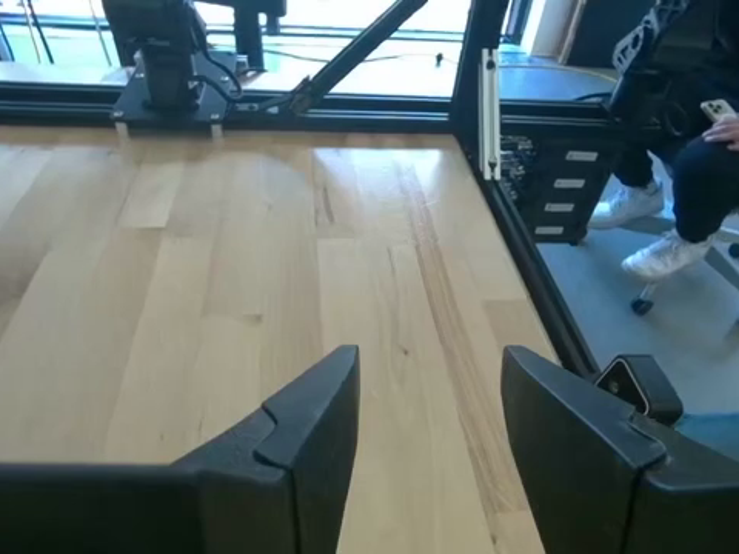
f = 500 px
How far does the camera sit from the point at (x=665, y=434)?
6.5 cm
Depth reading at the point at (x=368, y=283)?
45.0 cm
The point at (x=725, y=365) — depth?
149.0 cm
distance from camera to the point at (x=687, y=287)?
174.6 cm
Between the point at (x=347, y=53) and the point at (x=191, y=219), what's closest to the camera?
the point at (x=191, y=219)
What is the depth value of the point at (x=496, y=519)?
30.9 cm
